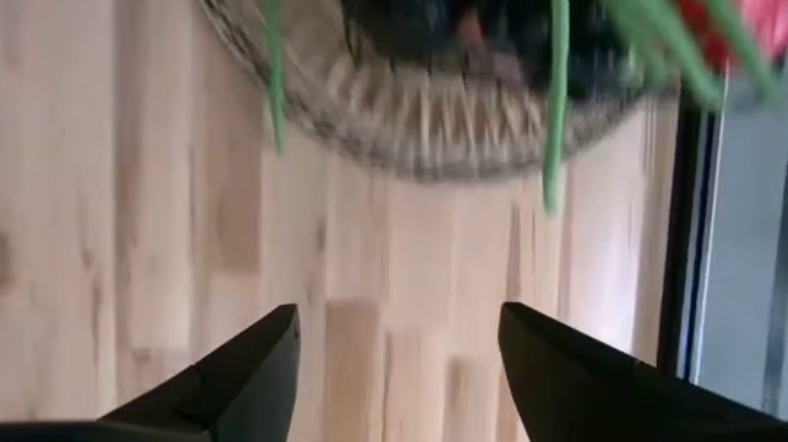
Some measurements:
In the pointing direction, the distance still to close between the jaws and the red pepper is 5.3 inches.
The end effector points straight at the red pepper after shifting 6.8 inches to the right and 3.0 inches up.
